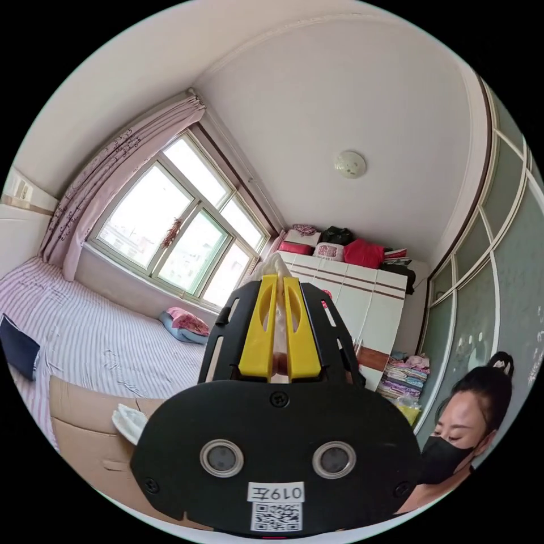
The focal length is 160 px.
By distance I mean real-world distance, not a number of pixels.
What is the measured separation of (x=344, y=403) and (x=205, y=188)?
3.135m

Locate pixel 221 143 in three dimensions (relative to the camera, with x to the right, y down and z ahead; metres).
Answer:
(-0.871, -2.134, 1.964)

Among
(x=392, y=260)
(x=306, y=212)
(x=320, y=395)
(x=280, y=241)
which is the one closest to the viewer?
(x=320, y=395)

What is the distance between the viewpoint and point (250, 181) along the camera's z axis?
8.779ft

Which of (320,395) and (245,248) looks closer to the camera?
(320,395)

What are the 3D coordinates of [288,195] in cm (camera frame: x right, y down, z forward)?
(23.8, -155.4, 284.3)

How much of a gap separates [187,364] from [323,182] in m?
3.064

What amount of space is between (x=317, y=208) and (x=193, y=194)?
2.232 m

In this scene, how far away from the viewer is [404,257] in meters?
2.374

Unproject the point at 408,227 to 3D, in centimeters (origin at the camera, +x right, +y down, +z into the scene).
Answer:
(223.6, -81.9, 207.1)

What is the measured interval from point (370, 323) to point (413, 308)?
3.655 feet

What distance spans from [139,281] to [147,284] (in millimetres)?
119

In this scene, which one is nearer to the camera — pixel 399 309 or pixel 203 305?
pixel 399 309

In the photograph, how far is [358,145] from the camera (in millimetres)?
1415

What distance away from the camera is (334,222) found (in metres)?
2.973

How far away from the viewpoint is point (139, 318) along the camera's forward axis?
1.546 metres

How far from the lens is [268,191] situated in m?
2.959

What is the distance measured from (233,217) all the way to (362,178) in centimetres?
243.6

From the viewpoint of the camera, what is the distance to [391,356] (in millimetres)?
2090

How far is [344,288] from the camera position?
8.457ft

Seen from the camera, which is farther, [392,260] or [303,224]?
[303,224]

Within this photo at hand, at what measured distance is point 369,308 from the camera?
2.289 metres

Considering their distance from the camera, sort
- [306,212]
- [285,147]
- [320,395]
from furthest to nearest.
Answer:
1. [306,212]
2. [285,147]
3. [320,395]
